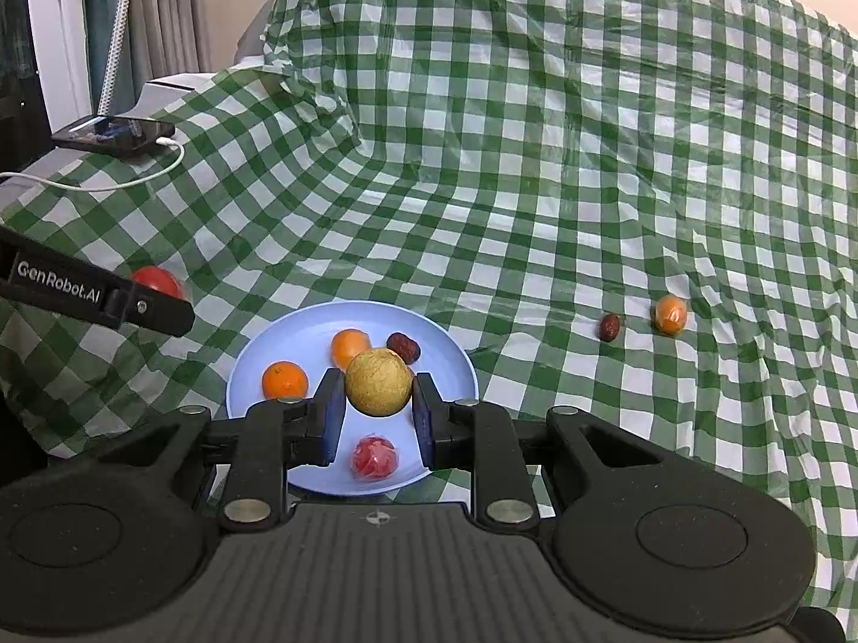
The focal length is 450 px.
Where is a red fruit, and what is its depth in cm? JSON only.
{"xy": [375, 460], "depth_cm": 28.7}
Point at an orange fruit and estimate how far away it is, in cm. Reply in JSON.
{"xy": [342, 342], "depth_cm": 37.6}
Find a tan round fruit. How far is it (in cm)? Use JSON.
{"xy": [378, 382], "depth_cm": 13.1}
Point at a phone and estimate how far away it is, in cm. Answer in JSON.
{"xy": [114, 135], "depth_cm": 41.2}
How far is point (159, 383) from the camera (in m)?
0.343
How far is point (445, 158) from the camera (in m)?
0.661
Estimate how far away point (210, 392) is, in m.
0.344
